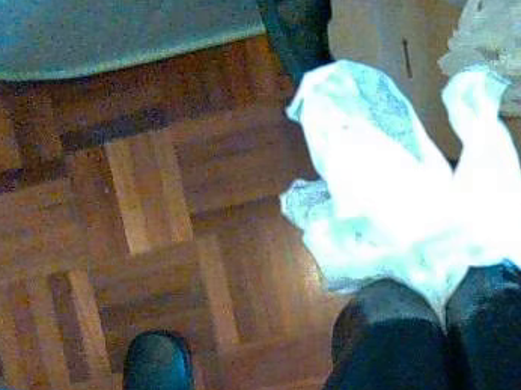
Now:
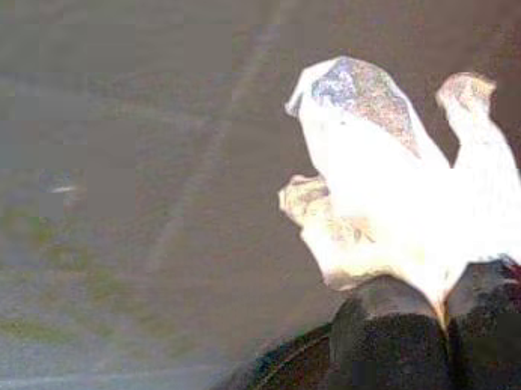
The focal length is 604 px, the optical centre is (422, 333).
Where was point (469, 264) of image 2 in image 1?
moved
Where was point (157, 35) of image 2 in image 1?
out of view
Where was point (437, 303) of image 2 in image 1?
moved
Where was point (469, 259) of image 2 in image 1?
moved
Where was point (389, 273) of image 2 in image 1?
moved
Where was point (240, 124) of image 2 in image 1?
out of view
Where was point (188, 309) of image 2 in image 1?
out of view
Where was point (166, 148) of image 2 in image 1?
out of view
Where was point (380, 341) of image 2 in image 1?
on the gripper
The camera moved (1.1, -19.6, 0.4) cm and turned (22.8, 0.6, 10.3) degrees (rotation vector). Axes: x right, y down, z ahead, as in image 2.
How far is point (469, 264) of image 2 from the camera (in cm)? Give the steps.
Match in image 1: it moved, so can't triangulate
Depth ~ 9.3 cm
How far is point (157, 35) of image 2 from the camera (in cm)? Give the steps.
Match in image 1: out of view, so can't triangulate
Depth ~ 19.4 cm
